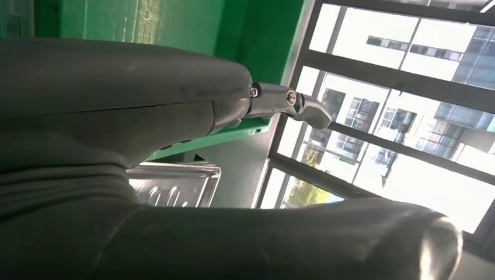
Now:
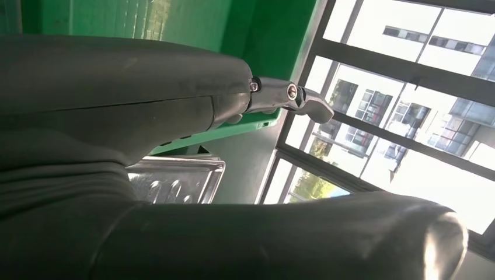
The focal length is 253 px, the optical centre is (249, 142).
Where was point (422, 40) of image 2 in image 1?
[403, 48]
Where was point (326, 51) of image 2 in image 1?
[313, 61]
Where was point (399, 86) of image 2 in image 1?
[385, 93]
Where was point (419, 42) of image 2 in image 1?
[400, 50]
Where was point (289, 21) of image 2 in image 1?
[276, 33]
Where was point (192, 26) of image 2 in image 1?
[186, 40]
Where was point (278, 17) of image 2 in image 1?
[266, 30]
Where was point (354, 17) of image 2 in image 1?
[338, 29]
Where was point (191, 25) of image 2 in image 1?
[184, 39]
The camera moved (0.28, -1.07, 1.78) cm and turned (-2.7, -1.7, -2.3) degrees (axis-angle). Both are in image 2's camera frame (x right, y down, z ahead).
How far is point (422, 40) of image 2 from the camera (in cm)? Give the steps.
Match in image 1: (403, 48)
Lens distortion: small
Corrected for the turn = (403, 48) rotated by (2.7, 1.7, 2.3) degrees = (421, 39)
Shift in x = 421 - 422 = -1 px, too small to triangulate
Depth by eye: about 191.3 cm
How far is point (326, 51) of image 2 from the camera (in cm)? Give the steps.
Match in image 1: (313, 61)
Lens distortion: small
Corrected for the turn = (313, 61) rotated by (2.7, 1.7, 2.3) degrees = (326, 50)
Shift in y = 50 - 51 = -1 px, too small to triangulate
Depth by eye: about 214.1 cm
